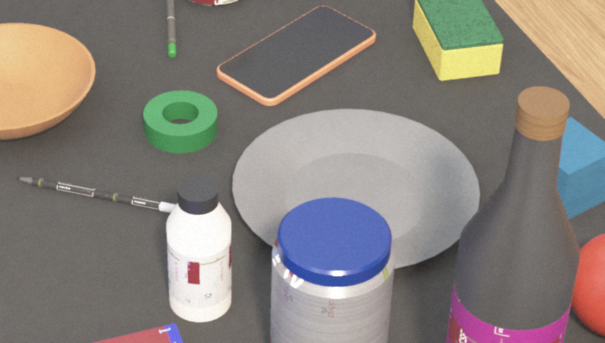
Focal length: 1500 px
Say which is nearer to the lens: the plate at [362, 171] or the bottle at [520, 240].
=> the bottle
Say which is nearer to the lens: the spot at [260, 146] or the jar at [332, 274].
=> the jar at [332, 274]
Say which is nearer to the lens: the spot at [352, 129] or the spot at [604, 331].
=> the spot at [604, 331]
I want to know how far the plate at [362, 171] is from the bottle at [520, 240].
=> about 38 cm
Quick check: how far is the jar at [332, 274] from the spot at [352, 129]?
=> about 33 cm
In the actual world, the spot at [587, 225] is how far from the spot at [454, 257]?
=> about 12 cm
Now find how far the spot at [248, 209] is from the spot at [260, 146].
=> about 8 cm
What distance separates the spot at [269, 73] from the camera?
=> about 138 cm
